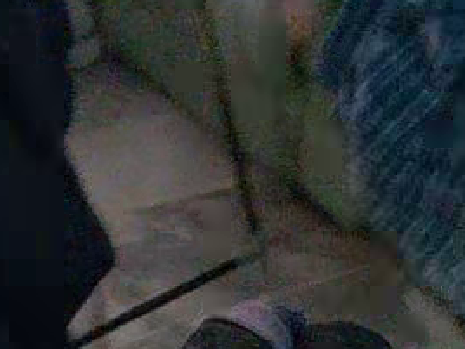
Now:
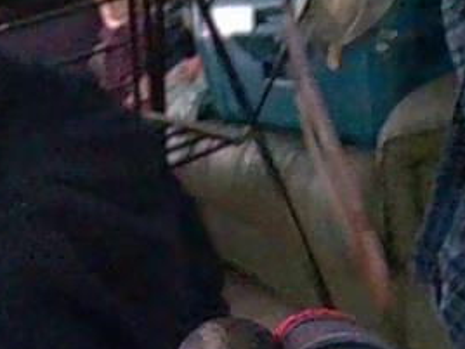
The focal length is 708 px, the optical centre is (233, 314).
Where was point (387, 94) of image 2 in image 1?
out of view
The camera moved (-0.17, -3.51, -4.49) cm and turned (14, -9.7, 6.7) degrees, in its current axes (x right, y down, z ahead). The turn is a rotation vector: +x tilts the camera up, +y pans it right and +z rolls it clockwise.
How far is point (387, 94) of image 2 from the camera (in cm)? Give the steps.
In image 1: out of view, so can't triangulate
Depth by eye ≈ 96.8 cm
